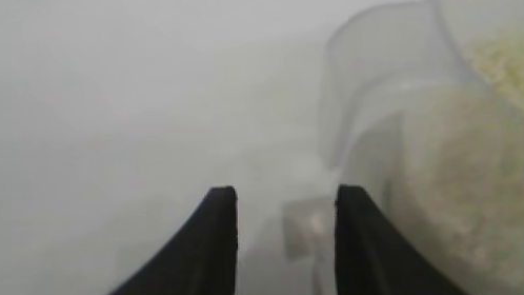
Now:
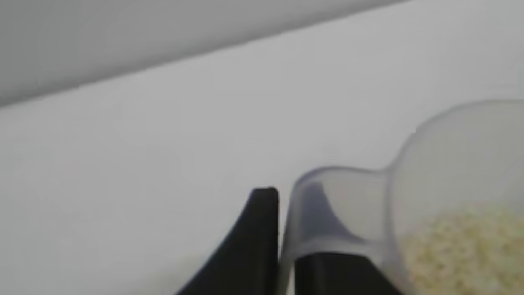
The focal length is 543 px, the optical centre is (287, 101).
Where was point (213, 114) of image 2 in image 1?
out of view
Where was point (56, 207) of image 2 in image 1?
out of view
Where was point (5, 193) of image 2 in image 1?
out of view
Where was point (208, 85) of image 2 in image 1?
out of view
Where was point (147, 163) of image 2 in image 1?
out of view
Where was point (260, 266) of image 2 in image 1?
on the gripper
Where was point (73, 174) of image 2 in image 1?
out of view
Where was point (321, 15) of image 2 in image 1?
out of view
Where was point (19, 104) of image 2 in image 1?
out of view
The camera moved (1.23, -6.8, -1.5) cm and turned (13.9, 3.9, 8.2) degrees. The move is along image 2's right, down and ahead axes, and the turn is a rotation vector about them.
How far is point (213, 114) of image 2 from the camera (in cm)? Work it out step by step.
Same point in image 1: out of view, so can't triangulate
Estimated depth ≈ 33.4 cm
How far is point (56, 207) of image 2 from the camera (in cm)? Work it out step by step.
Same point in image 1: out of view, so can't triangulate
Estimated depth ≈ 27.8 cm
